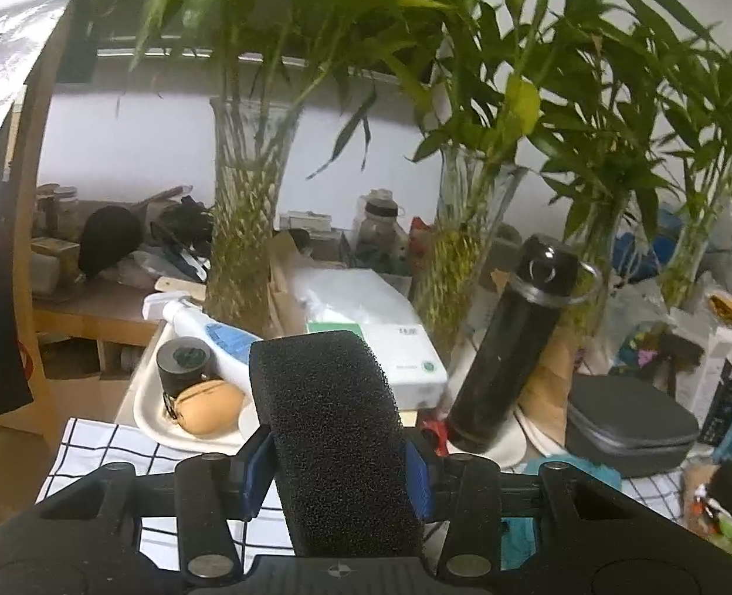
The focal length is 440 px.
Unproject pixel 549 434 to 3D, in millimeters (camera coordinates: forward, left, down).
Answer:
(479, -227, 162)

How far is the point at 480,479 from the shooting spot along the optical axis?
0.091 m

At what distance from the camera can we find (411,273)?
0.862 meters

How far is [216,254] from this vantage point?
0.484m

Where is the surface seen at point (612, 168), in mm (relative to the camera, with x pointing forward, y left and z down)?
(493, -327, -177)

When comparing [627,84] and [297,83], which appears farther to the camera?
[627,84]

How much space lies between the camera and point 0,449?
2.235ft

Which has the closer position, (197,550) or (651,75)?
(197,550)

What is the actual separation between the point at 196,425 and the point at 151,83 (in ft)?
2.803

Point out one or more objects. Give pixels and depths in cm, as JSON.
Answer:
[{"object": "checked cloth", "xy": [90, 450], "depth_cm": 31.9}]

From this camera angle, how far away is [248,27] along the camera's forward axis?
357 millimetres

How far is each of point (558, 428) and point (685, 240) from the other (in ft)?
1.465

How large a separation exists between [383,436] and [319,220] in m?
0.819

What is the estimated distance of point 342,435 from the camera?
125 mm

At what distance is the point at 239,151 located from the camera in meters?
0.429

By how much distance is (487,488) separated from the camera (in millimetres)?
85

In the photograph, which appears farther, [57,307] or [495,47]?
[57,307]

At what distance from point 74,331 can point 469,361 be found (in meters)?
0.670
